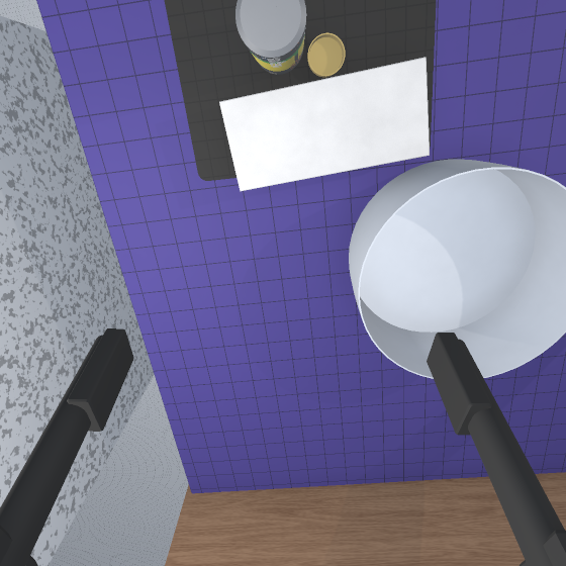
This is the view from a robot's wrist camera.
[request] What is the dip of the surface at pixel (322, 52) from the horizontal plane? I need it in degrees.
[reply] 0°
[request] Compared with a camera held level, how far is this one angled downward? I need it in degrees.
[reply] 66°
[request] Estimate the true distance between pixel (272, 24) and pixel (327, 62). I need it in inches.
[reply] 5.6 inches
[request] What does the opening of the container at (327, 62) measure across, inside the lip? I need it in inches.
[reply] 1.4 inches
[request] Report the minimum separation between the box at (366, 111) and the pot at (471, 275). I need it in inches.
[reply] 0.6 inches
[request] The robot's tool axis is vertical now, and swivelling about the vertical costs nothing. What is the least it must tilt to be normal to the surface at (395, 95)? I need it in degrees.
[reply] 0°
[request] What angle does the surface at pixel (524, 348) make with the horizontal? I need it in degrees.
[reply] 90°
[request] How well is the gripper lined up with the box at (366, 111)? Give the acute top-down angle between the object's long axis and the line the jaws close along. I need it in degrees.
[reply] 12°
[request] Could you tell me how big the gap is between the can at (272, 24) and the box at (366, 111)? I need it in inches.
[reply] 0.6 inches
